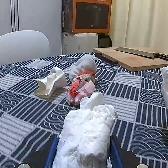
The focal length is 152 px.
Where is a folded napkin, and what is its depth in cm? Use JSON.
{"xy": [52, 82], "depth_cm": 31.6}
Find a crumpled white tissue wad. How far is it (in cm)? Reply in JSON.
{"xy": [82, 148], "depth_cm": 9.4}
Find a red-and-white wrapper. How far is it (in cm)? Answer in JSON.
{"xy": [79, 91], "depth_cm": 28.9}
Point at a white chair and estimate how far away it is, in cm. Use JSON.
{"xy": [20, 45], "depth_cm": 88.8}
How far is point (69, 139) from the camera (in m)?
0.102
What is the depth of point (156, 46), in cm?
107.2
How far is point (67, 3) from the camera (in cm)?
128.2
